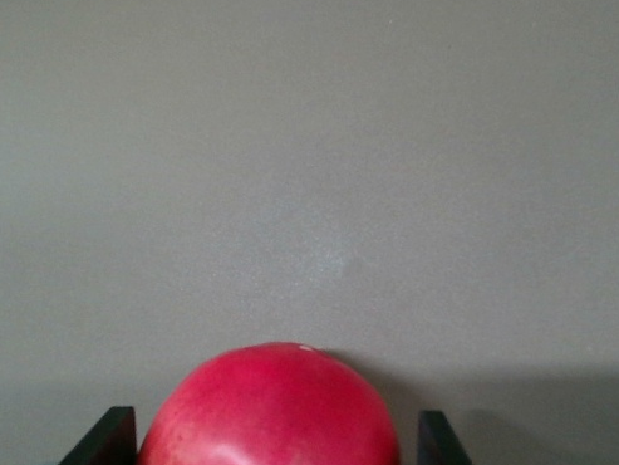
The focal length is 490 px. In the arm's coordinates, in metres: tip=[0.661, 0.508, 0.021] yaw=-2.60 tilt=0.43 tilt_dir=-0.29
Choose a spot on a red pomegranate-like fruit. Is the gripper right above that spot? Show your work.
Red pomegranate-like fruit: at (266, 443)
Going straight down, the gripper lands at: (282, 421)
Gap right in the image ≈ 0.011 m (measured in the arm's xy plane; from this camera angle, the point appears left of the landing spot)
Gap up in the image ≈ 0.001 m
Image right, in the arm's axes = (cos(yaw), sin(yaw)) = (cos(-2.60), sin(-2.60)) = (-0.857, -0.516)
Image up, in the arm's axes = (-sin(yaw), cos(yaw)) = (0.516, -0.857)
Move = gap right * image right + gap up * image up = 0.011 * (-0.857, -0.516) + 0.001 * (0.516, -0.857) = (-0.009, -0.007) m
Target = tip + move = (0.661, 0.508) + (-0.009, -0.007) = (0.652, 0.501) m
Distance to move = sqrt((-0.009)^2 + (-0.007)^2) = 0.011 m
Lined up (within 0.02 m)? 0.011 < 0.02, so yes
